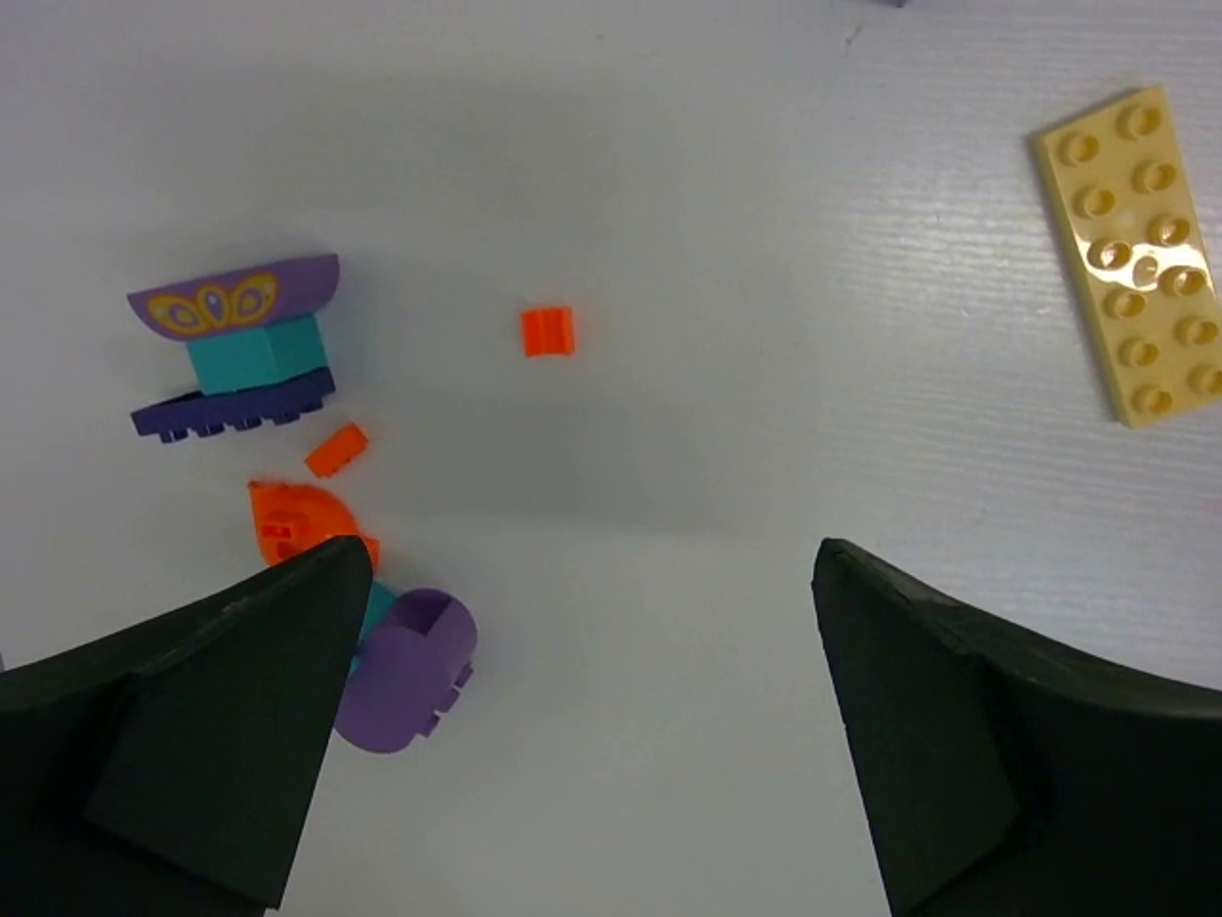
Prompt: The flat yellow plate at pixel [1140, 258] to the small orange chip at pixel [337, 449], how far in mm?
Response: 276

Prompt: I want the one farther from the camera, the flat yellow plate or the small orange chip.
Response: small orange chip

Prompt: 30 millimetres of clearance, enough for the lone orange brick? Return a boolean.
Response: True

